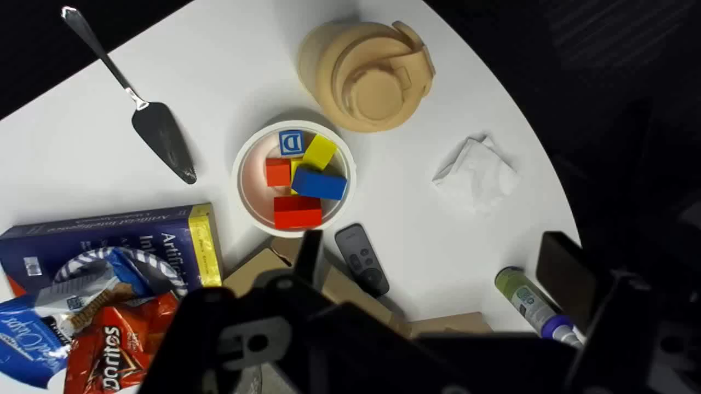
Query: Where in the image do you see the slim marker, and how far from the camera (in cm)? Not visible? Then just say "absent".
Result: absent
